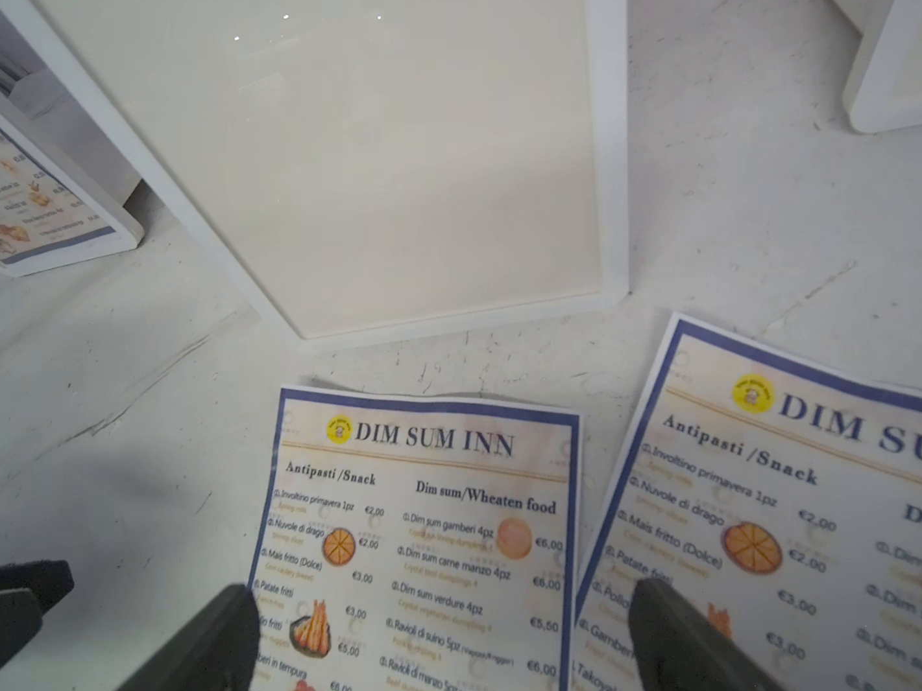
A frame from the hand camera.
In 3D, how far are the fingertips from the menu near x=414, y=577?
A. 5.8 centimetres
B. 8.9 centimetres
B
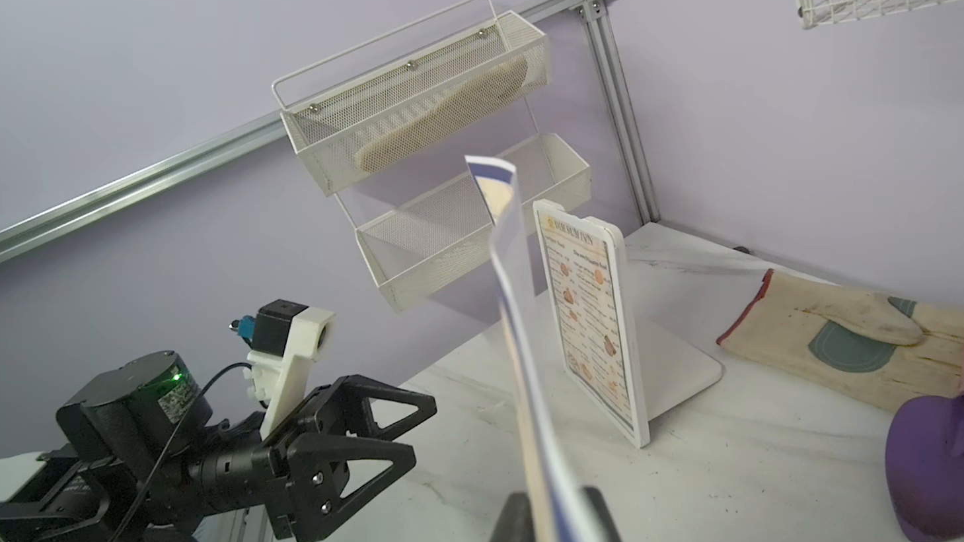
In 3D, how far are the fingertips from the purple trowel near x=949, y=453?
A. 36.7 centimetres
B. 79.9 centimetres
A
